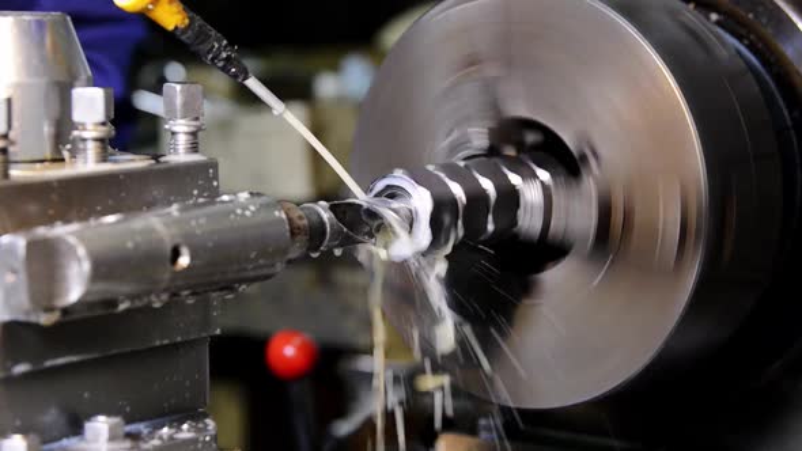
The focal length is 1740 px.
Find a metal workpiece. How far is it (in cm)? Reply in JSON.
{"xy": [484, 203], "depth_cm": 84.9}
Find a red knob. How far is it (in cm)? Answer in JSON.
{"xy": [291, 355], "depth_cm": 120.5}
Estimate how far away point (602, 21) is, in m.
0.836
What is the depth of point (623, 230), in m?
0.839
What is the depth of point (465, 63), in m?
0.893
